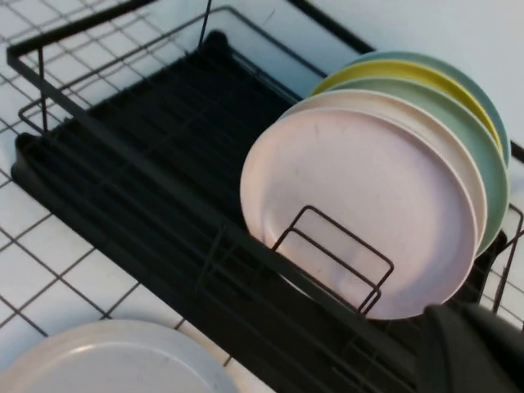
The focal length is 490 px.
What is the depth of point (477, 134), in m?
0.363
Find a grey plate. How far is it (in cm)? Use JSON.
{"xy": [107, 360], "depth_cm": 38.1}
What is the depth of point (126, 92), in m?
0.541
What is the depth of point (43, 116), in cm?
44.4
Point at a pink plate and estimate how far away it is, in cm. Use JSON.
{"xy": [360, 205], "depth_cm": 37.2}
